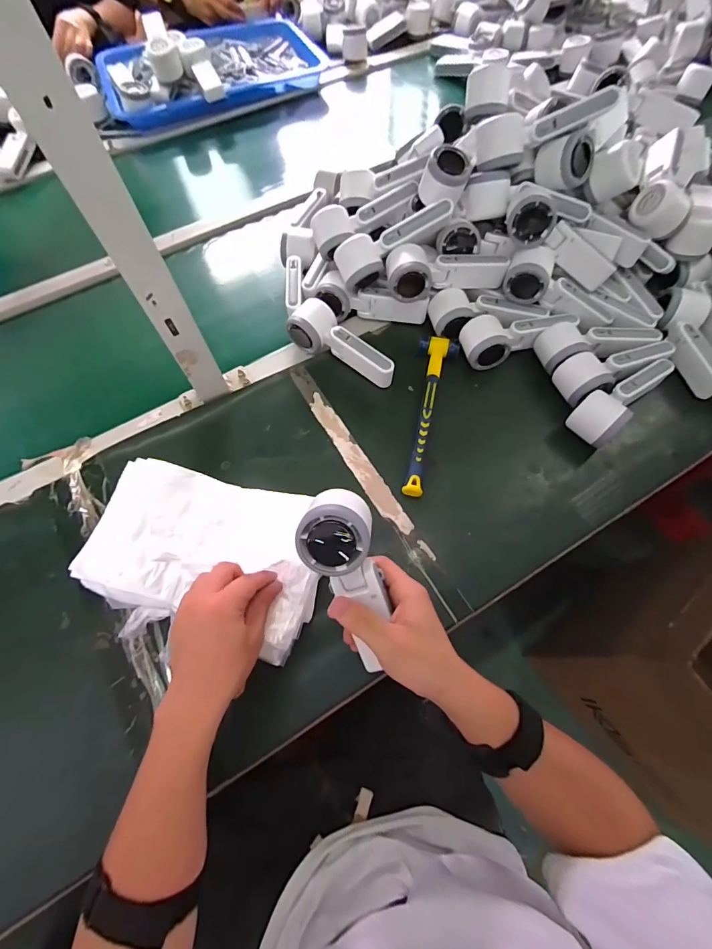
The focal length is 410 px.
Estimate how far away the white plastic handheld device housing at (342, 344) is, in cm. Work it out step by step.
Edges: (295, 309), (386, 388)
Actual size across the line of sight: about 16.9 cm
Size in the image = sqrt((386 - 295)^2 + (388 - 309)^2) = 121 px
Depth = focal length * actual size / size in the image = 410 * 16.9 / 121 = 57.3 cm
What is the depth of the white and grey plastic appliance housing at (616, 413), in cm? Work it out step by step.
Edges: (667, 358), (586, 444)
Actual size across the line of sight: about 15.2 cm
Size in the image = sqrt((667 - 586)^2 + (444 - 358)^2) = 118 px
Depth = focal length * actual size / size in the image = 410 * 15.2 / 118 = 52.8 cm
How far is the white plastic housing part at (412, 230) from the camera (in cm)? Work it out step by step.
Edges: (341, 279), (451, 201)
Actual size across the line of sight: about 18.5 cm
Size in the image = sqrt((451 - 341)^2 + (279 - 201)^2) = 135 px
Depth = focal length * actual size / size in the image = 410 * 18.5 / 135 = 56.2 cm
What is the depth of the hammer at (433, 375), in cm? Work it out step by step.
Edges: (441, 337), (403, 493)
Actual size across the line of sight: about 21.6 cm
Size in the image = sqrt((441 - 403)^2 + (493 - 337)^2) = 161 px
Depth = focal length * actual size / size in the image = 410 * 21.6 / 161 = 55.0 cm
